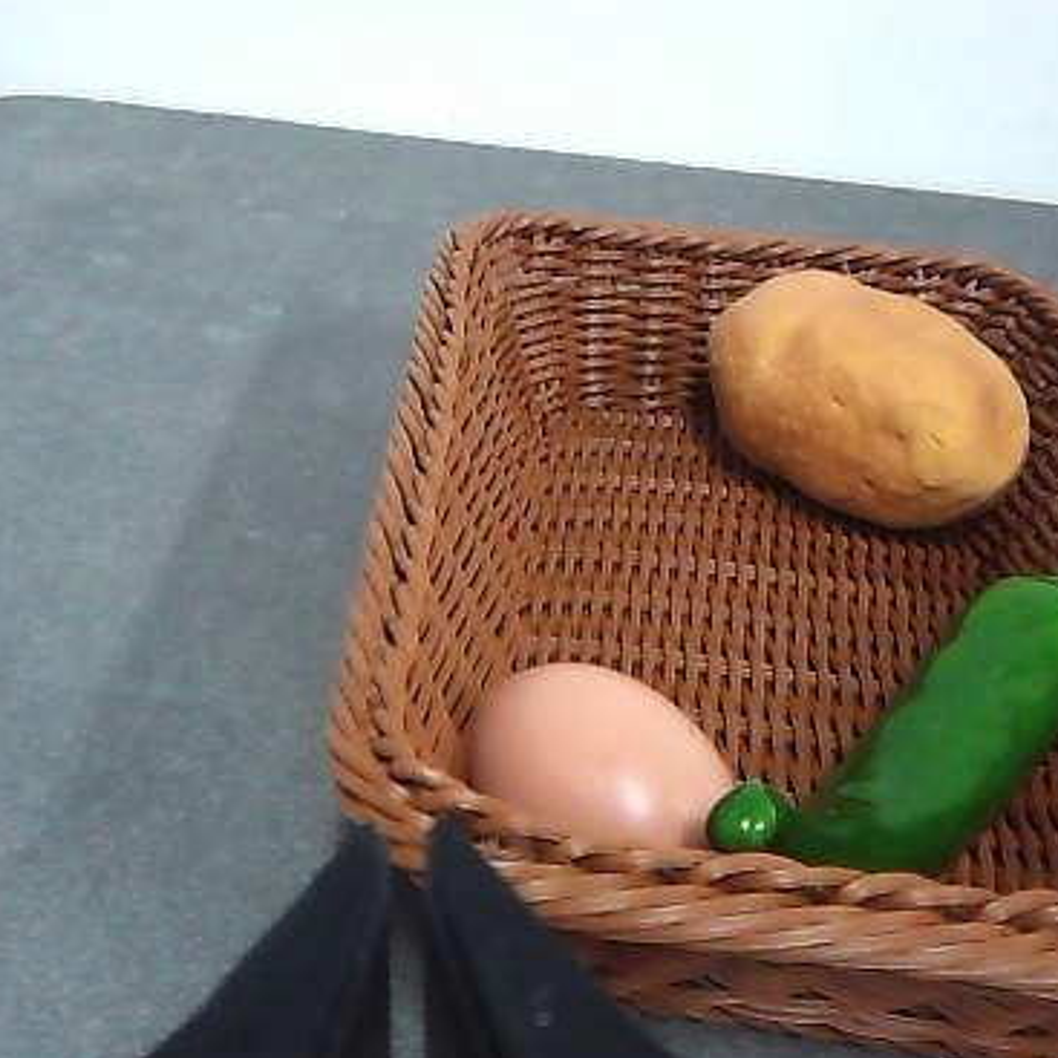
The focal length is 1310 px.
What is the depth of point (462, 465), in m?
0.308
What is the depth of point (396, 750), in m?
0.210
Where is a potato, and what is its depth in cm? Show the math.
Position in the image: (866, 399)
Endpoints: (712, 323), (1016, 475)
Size in pixels = sqrt((1016 - 712)**2 + (475 - 323)**2) = 340 px
True size ~ 9.3 cm
Depth = focal length * true size / size in pixels = 1310 * 9.3 / 340 = 35.8 cm
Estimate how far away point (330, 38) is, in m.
0.680
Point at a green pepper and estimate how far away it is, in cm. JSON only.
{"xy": [941, 733], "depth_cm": 26.7}
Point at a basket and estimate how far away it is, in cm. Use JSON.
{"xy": [618, 373], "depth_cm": 43.4}
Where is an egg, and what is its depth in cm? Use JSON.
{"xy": [598, 750], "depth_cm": 24.1}
